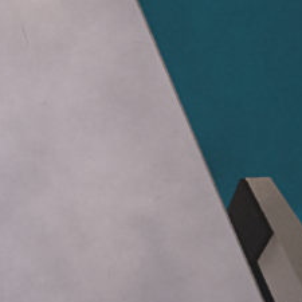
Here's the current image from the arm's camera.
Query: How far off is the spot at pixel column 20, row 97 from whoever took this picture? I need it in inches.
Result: Estimated at 10.5 inches.
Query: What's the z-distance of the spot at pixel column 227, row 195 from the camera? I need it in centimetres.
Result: 127.8 centimetres.
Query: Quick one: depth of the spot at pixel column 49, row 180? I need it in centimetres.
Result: About 28.9 centimetres from the camera.
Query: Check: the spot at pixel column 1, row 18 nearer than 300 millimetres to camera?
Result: Yes.
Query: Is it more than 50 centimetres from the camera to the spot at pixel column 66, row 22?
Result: No.
